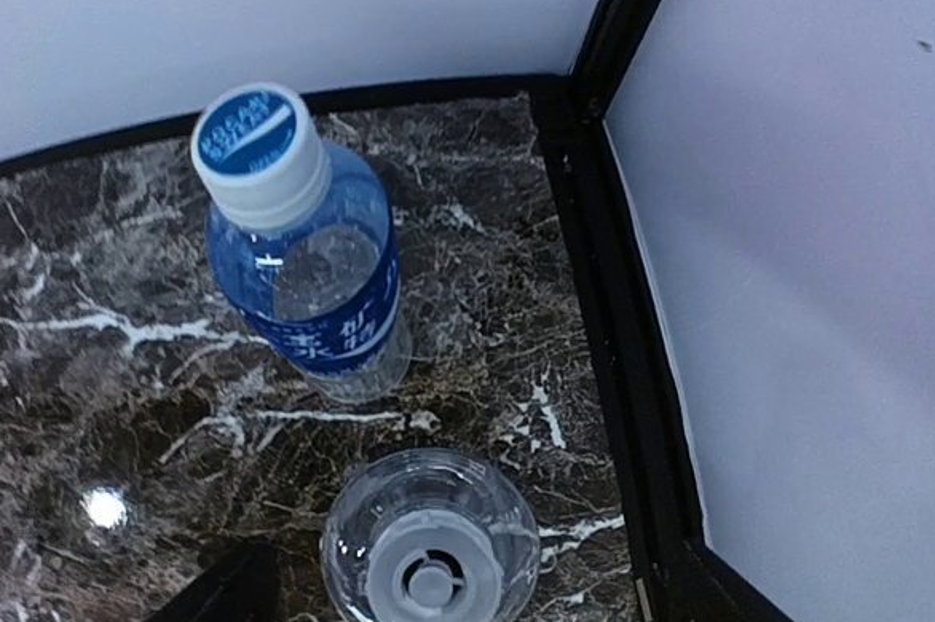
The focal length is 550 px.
Is the bottle @ 299,230 lost if only the left half of the frame is kept? Return JSON. -> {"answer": "no"}
Which border of the image, left or right, is nearer to the blue label @ 246,134? Return JSON. -> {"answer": "left"}
Ranking the objects by how close they appear to the image's bottom edge, closest first, does the blue label @ 246,134 rank above the bottle @ 299,230? Return JSON. -> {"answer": "no"}
Is less or more of the blue label @ 246,134 found on the photo's left half than on its right half? Return JSON. -> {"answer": "more"}
